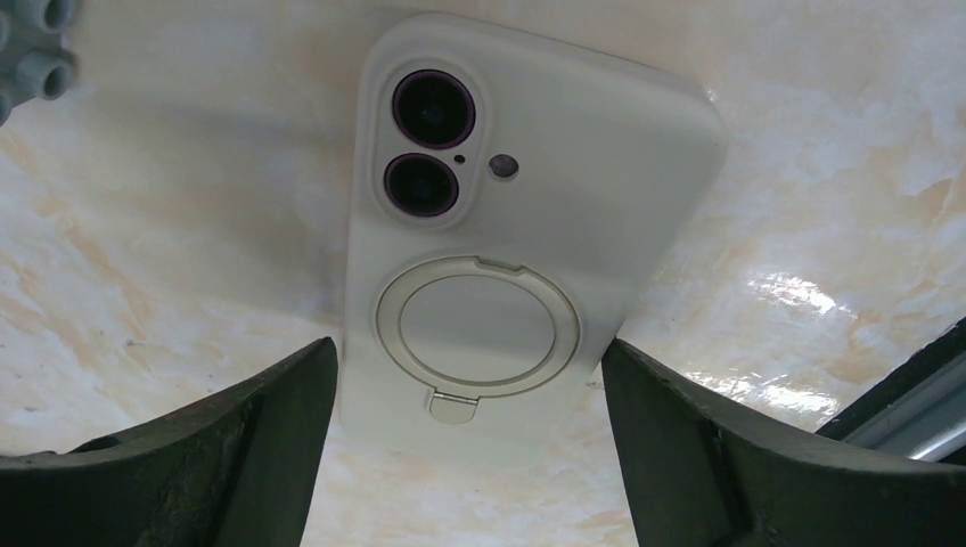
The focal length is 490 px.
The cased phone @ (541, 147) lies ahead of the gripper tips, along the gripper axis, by 6 mm.
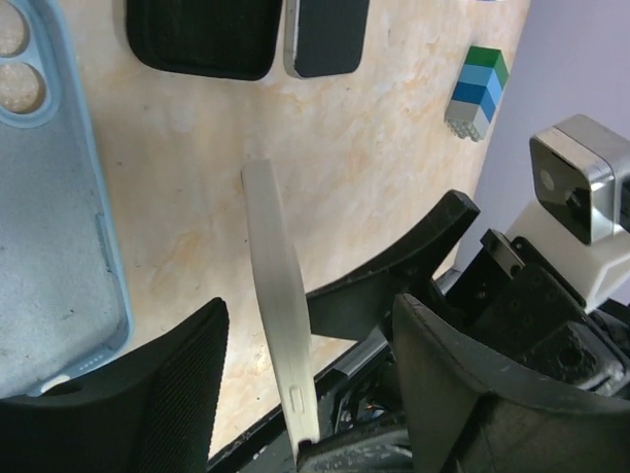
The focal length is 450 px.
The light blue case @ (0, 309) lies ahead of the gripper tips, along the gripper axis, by 5 mm.
